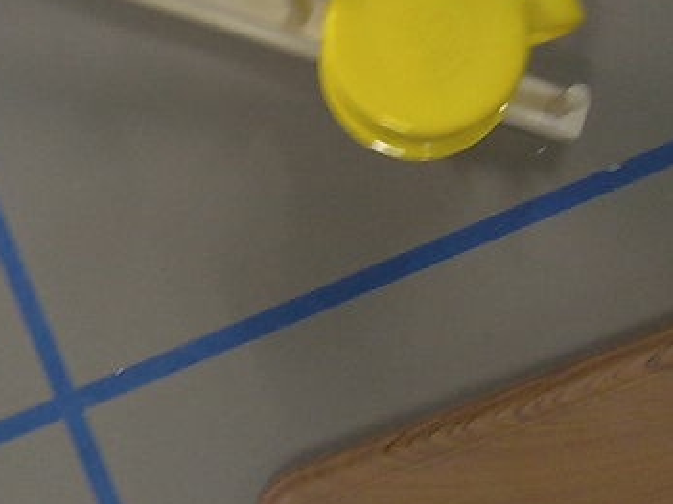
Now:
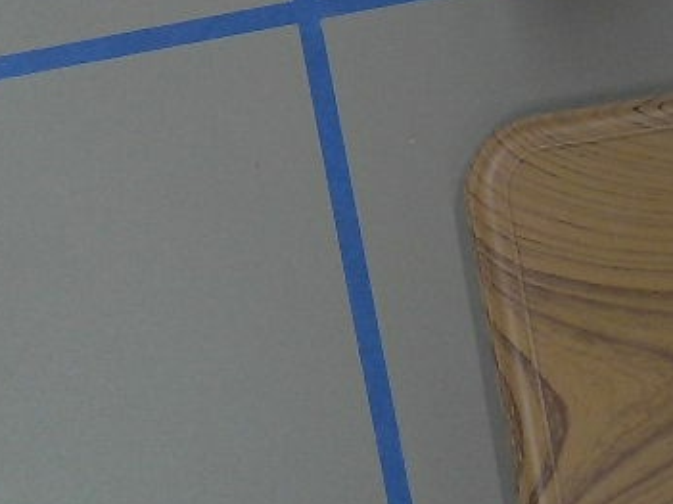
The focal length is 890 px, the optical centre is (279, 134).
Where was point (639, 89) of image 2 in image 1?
[393, 419]
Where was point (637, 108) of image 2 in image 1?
[388, 449]
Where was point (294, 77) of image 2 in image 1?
[69, 474]
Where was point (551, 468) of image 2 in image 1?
out of view
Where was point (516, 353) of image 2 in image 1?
out of view
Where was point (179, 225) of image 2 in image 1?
out of view
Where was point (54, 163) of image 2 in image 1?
out of view
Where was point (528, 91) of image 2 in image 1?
[290, 442]
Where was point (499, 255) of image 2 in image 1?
out of view
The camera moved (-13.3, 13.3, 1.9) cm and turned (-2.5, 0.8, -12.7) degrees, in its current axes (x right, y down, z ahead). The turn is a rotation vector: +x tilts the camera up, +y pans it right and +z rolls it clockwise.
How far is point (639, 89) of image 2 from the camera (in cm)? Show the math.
In image 1: (393, 419)
Lens distortion: small
With the camera's turn undone = (393, 419) rotated by (2.5, -0.8, 12.7) degrees = (319, 393)
Shift in x = 319 - 639 = -320 px
Pixels from centre = 319 - 279 = 40 px
Depth = (focal length × move right - pixels from centre × move ahead) / shift = (890 × (-13.3) - 40 × 1.9) / (-320) = (-11837 - 76) / (-320) = -11913 / (-320) = 37.2 cm
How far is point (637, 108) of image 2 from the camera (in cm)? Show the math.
In image 1: (388, 449)
Lens distortion: small
With the camera's turn undone = (388, 449) rotated by (2.5, -0.8, 12.7) degrees = (308, 420)
Shift in x = 308 - 637 = -329 px
Pixels from centre = 308 - 279 = 29 px
Depth = (focal length × move right - pixels from centre × move ahead) / shift = (890 × (-13.3) - 29 × 1.9) / (-329) = (-11837 - 55.1) / (-329) = -11892.1 / (-329) = 36.1 cm
